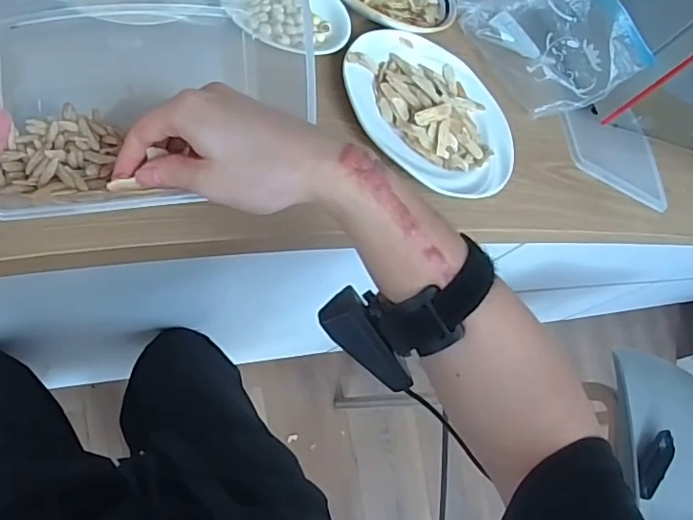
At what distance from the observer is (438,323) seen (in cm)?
32.0

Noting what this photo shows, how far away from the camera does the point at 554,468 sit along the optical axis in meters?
0.315

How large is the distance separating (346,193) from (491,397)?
0.454 ft

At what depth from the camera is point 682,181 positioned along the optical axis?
32.25 inches

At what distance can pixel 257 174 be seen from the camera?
1.013 feet

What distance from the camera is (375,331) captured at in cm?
35.2

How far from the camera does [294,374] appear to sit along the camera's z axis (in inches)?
52.72

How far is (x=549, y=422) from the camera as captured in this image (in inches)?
12.43

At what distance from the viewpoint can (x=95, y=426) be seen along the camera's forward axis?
106.8 centimetres

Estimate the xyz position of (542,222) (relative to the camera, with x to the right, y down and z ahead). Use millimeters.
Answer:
(209, -45, 594)

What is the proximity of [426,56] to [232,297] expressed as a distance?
1.423 feet

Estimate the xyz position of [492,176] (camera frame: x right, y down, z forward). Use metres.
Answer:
(0.145, -0.083, 0.558)

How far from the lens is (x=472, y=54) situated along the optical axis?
25.87 inches

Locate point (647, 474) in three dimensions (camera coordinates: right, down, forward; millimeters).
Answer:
(459, 272, 730)
